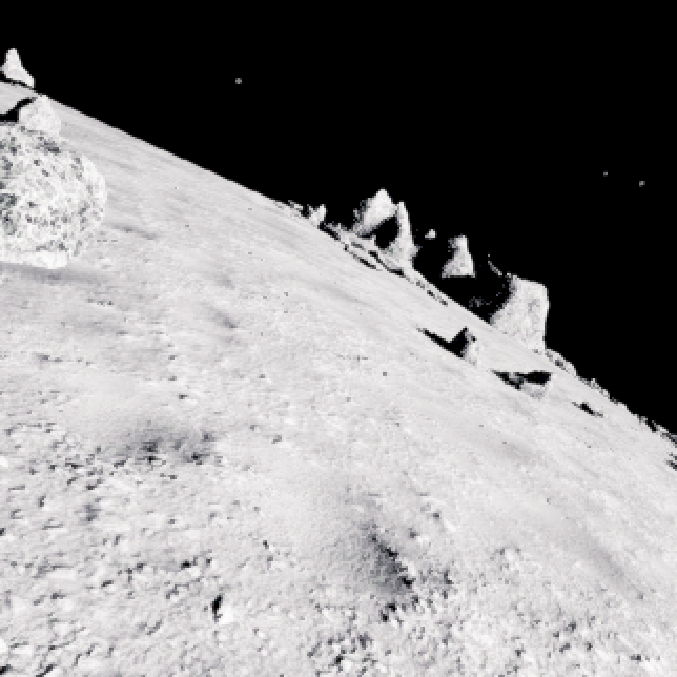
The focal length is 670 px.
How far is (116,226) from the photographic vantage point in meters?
6.74

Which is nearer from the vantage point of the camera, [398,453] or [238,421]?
[238,421]

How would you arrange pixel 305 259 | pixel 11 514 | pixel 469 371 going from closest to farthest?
pixel 11 514, pixel 469 371, pixel 305 259

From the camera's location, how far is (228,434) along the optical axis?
3489mm

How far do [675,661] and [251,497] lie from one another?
90.6 inches

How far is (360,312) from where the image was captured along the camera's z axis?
9.13 m

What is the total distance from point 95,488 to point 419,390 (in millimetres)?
4279

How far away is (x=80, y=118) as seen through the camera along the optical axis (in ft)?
45.2

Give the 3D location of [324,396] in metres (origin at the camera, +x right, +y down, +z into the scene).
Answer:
(-0.08, 0.39, 4.83)

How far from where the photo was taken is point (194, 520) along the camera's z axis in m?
2.59

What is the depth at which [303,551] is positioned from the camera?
2.73 metres

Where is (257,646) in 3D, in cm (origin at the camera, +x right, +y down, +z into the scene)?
(-23, 89, 210)

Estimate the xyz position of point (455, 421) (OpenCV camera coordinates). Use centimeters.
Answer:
(105, 72, 600)

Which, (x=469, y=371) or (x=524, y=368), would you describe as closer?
(x=469, y=371)

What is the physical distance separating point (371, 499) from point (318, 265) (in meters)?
8.14

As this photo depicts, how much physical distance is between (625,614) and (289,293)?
5015 millimetres

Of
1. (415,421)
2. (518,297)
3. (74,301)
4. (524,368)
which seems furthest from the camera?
(518,297)

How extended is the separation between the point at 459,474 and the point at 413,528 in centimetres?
129

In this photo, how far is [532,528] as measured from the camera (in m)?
4.31

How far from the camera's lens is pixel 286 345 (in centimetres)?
561

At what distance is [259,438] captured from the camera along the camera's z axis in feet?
11.9

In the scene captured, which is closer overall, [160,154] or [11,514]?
[11,514]

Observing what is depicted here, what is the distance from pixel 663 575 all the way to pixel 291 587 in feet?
11.5
